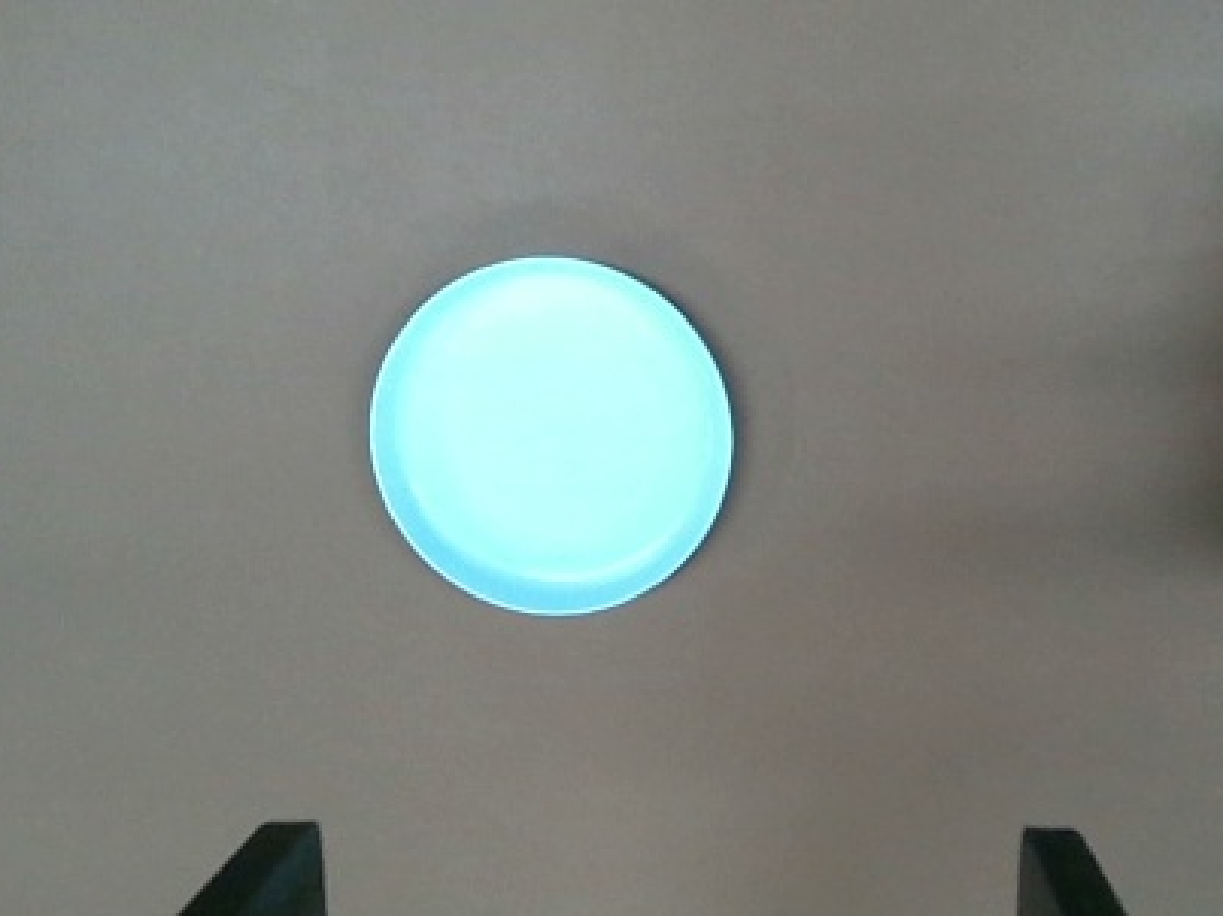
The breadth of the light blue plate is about nineteen centimetres.
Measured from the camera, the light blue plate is sixty-two centimetres away.
